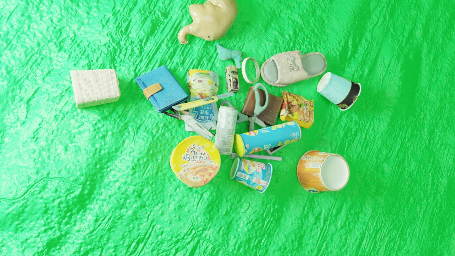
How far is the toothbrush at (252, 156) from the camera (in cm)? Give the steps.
Edges: (229, 155), (282, 157)
Real span across the line of sight ≈ 17.1 cm
Span in pixels = √((282 - 229)² + (157 - 155)²) = 53 px
Focal length ≈ 330 px
Distance = focal length · real span / span in pixels = 330 · 17.1 / 53 = 106.5 cm
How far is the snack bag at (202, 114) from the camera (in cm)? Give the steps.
Edges: (194, 69), (192, 131)
Real span across the line of sight ≈ 19.2 cm
Span in pixels = √((194 - 192)² + (131 - 69)²) = 62 px
Distance = focal length · real span / span in pixels = 330 · 19.2 / 62 = 102.2 cm
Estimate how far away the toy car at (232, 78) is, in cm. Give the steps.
Edges: (231, 65), (233, 92)
Real span across the line of sight ≈ 8.7 cm
Span in pixels = √((233 - 231)² + (92 - 65)²) = 27 px
Distance = focal length · real span / span in pixels = 330 · 8.7 / 27 = 106.3 cm
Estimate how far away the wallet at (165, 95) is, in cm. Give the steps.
Edges: (144, 73), (171, 108)
Real span across the line of sight ≈ 12.7 cm
Span in pixels = √((171 - 144)² + (108 - 73)²) = 44 px
Distance = focal length · real span / span in pixels = 330 · 12.7 / 44 = 95.2 cm
